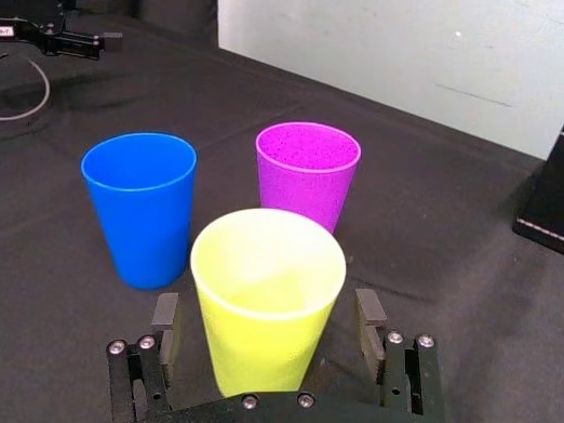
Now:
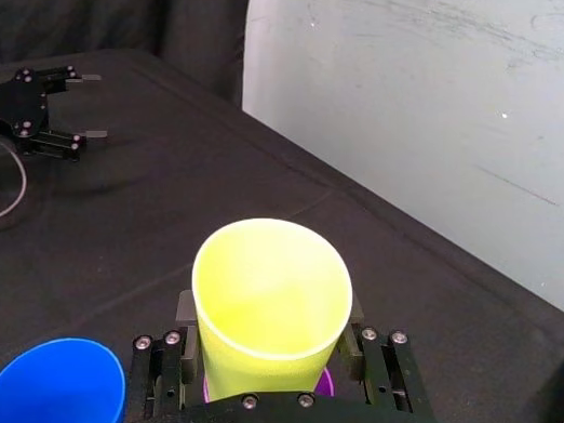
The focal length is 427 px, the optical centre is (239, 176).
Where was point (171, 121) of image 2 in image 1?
[163, 59]
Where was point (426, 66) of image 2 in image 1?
[386, 2]
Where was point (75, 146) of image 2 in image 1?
[96, 43]
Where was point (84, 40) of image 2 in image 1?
hidden
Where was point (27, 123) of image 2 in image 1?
[51, 24]
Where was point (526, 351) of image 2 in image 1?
[498, 175]
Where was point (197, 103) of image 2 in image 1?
[183, 47]
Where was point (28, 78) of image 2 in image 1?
out of view
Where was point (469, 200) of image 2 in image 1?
[435, 118]
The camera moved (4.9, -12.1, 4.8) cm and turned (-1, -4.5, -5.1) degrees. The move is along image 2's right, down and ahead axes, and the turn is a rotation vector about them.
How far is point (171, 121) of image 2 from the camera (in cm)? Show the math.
Same point in image 1: (163, 59)
Lens distortion: small
Corrected for the turn = (163, 59) rotated by (1, 4.5, 5.1) degrees = (208, 47)
Parallax in y = 47 - 121 = -74 px
Pixels from centre = 47 - 176 = -129 px
Depth = (focal length * move down - pixels from centre * move ahead) / parallax = (427 * (-12.1) - (-129) * 4.8) / (-74) = (-5166.7 - (-619.2)) / (-74) = -4547.5 / (-74) = 61.5 cm
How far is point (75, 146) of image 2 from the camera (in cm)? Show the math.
Same point in image 1: (96, 43)
Lens distortion: small
Corrected for the turn = (96, 43) rotated by (1, 4.5, 5.1) degrees = (144, 27)
Parallax in y = 27 - 146 = -119 px
Pixels from centre = 27 - 176 = -149 px
Depth = (focal length * move down - pixels from centre * move ahead) / parallax = (427 * (-12.1) - (-149) * 4.8) / (-119) = (-5166.7 - (-715.2)) / (-119) = -4451.5 / (-119) = 37.4 cm
